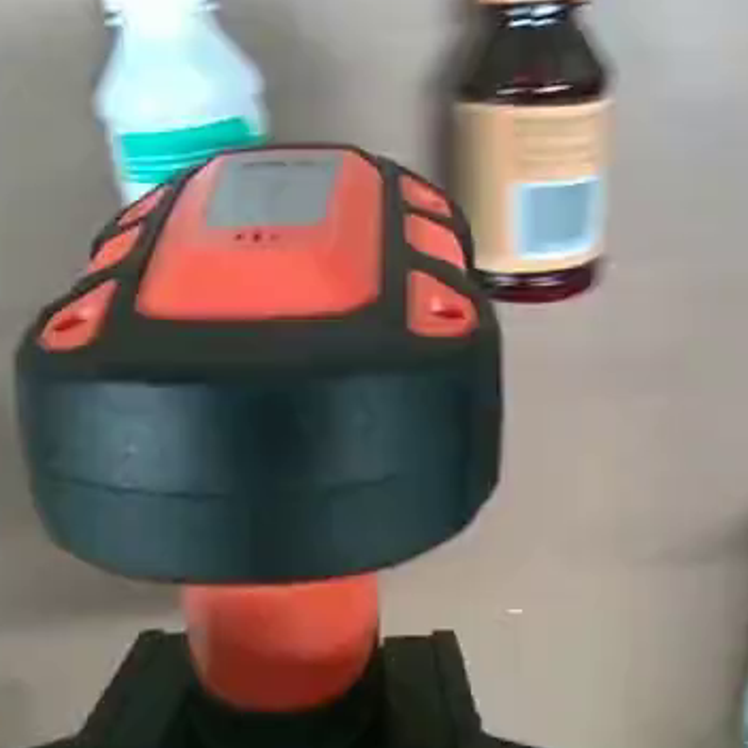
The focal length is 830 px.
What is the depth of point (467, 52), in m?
0.251
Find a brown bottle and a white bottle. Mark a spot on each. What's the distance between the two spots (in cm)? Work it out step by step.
Brown bottle: pixel (529, 126), depth ~ 22.5 cm
White bottle: pixel (180, 90), depth ~ 21.7 cm
Difference across the image ~ 9.4 cm
Depth difference = 22.5 - 21.7 = 0.8 cm
Straight-line distance = sqrt(difference across the image**2 + depth difference**2) = sqrt(9.4**2 + 0.8**2) = 9.4 cm
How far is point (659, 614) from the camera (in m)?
0.371
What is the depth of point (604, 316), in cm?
29.6
